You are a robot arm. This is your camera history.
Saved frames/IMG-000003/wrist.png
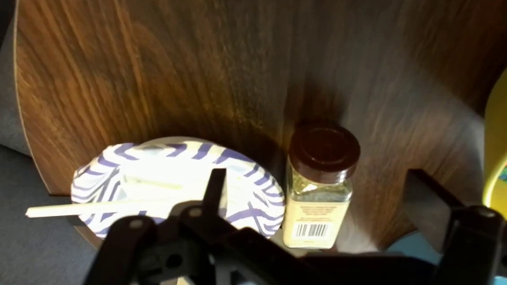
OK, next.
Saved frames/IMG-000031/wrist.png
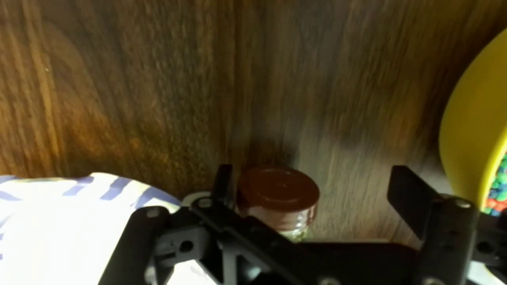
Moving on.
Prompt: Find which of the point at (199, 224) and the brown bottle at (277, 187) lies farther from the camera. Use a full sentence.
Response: Of the pair the point at (199, 224) and the brown bottle at (277, 187), the one farther out is the brown bottle at (277, 187).

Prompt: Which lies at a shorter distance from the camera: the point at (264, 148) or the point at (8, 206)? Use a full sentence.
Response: Checking the point at (264, 148) against the point at (8, 206), the one with less depth is the point at (8, 206).

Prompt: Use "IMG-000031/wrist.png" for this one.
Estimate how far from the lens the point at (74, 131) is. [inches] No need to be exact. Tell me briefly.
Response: The depth of the point at (74, 131) is 6 inches.

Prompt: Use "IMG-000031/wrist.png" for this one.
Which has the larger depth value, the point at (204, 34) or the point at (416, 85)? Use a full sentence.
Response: Of the point at (204, 34) and the point at (416, 85), the one farther from the camera is the point at (416, 85).

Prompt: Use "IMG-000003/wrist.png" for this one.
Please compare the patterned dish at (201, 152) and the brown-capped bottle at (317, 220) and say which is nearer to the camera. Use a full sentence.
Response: The nearer to the camera, of the patterned dish at (201, 152) and the brown-capped bottle at (317, 220), is the patterned dish.

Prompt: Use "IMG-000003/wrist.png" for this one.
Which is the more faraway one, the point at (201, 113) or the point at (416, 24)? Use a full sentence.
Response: Of the point at (201, 113) and the point at (416, 24), the more distant from the viewpoint is the point at (201, 113).

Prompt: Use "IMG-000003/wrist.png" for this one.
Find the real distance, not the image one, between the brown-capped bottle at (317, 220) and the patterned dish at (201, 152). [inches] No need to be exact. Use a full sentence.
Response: From the brown-capped bottle at (317, 220) to the patterned dish at (201, 152) it is 4 inches.

